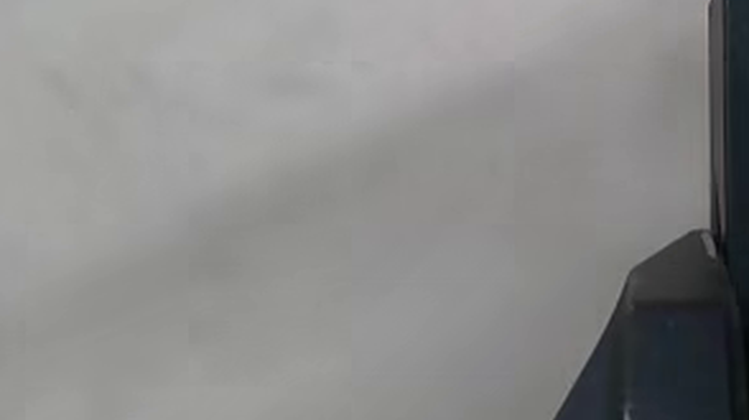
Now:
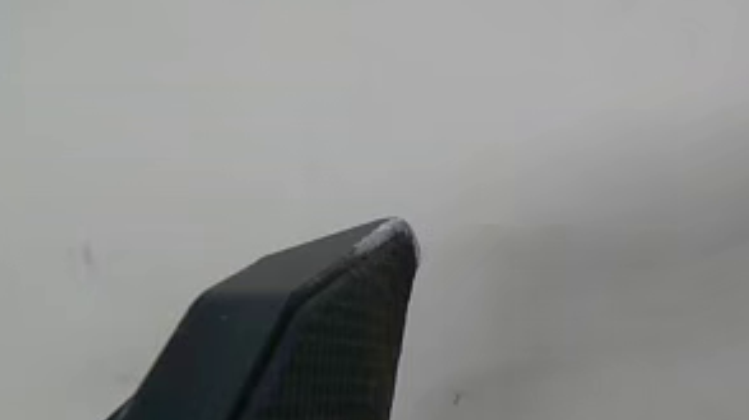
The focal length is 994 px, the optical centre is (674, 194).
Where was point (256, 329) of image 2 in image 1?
on the gripper
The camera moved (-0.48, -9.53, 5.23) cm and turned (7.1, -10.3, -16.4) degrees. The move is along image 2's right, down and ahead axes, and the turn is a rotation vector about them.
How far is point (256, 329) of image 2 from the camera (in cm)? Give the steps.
Same point in image 1: it moves with the camera, so can't triangulate
Estimated depth ~ 6.9 cm
